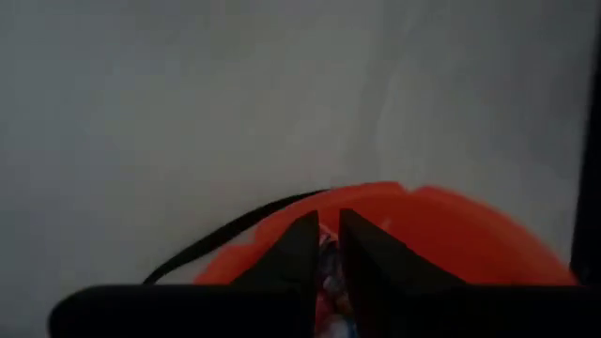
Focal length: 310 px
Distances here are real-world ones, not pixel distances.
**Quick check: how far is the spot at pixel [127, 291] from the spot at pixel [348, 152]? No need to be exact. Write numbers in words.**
nine inches

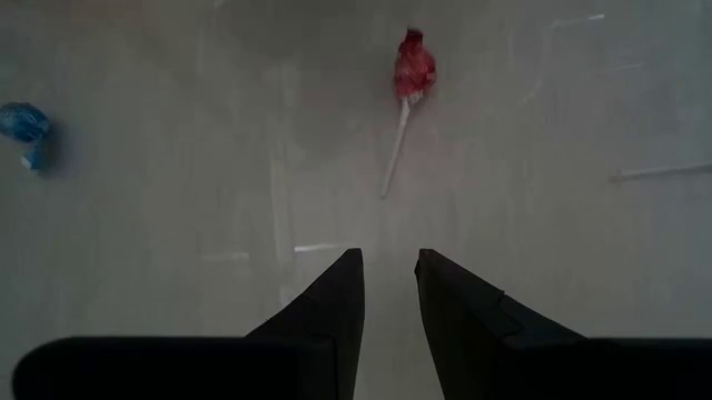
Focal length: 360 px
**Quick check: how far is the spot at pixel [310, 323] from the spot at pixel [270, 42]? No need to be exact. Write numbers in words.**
seven inches

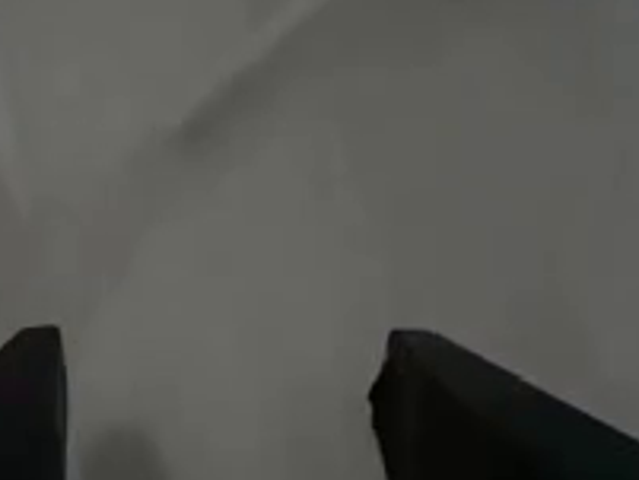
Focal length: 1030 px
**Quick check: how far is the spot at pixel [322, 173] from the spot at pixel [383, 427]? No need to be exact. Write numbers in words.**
one inch

